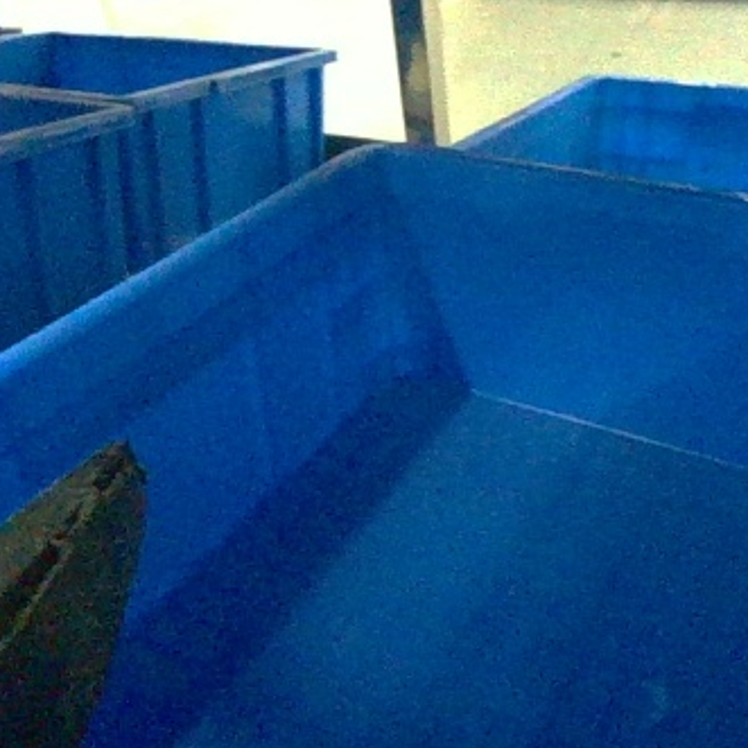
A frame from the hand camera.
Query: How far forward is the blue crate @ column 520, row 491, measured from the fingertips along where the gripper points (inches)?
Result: 11.9 in
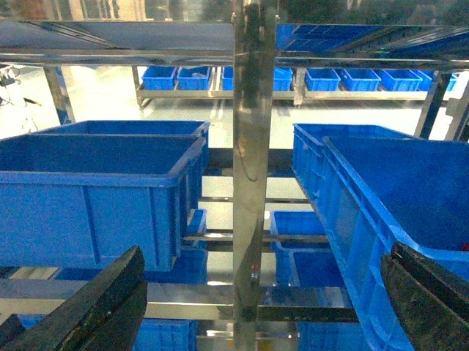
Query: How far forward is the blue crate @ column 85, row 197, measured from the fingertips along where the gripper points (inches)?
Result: 11.6 in
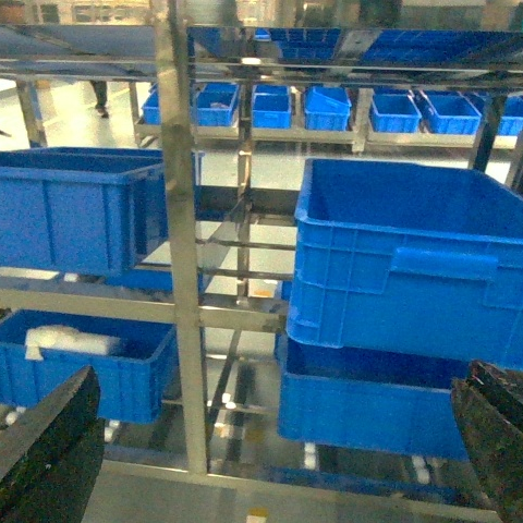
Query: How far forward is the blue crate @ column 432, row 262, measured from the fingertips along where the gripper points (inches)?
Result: 13.1 in
